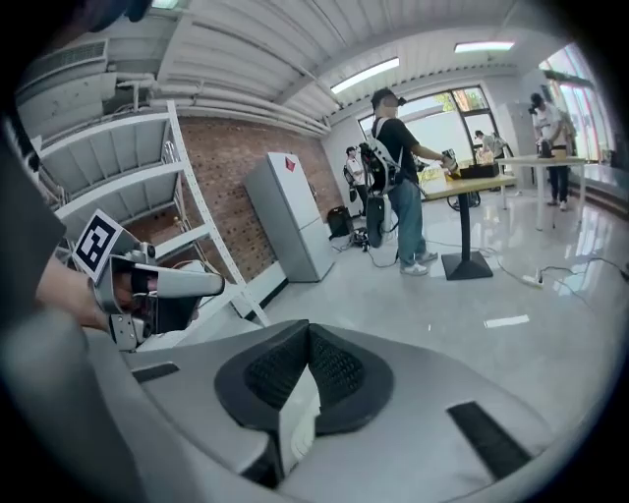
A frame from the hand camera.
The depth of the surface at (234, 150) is 1.59 metres.
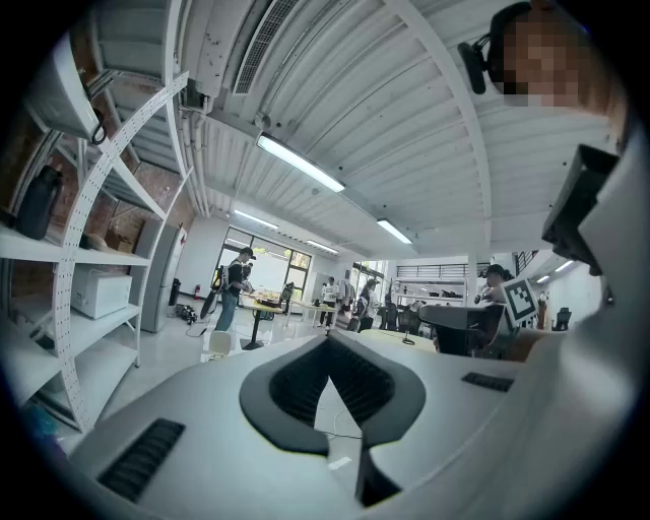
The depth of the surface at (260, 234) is 5.05 metres.
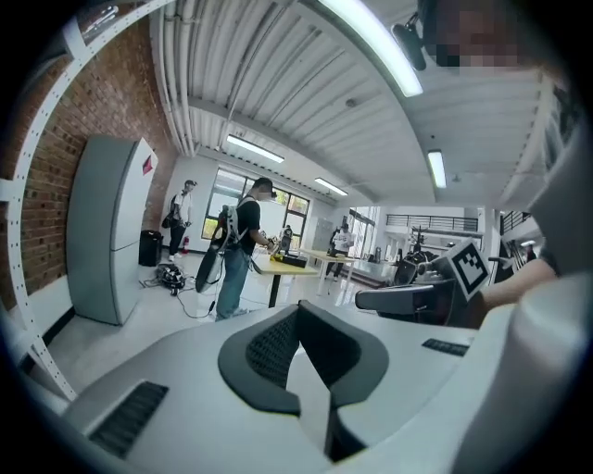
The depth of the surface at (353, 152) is 2.42 metres.
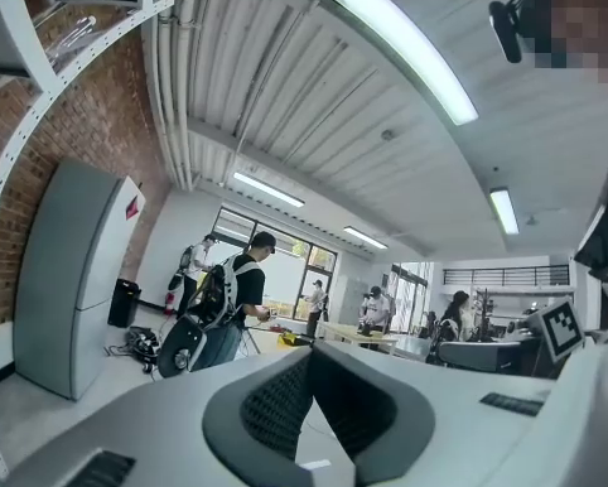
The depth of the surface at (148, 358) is 1.38 metres.
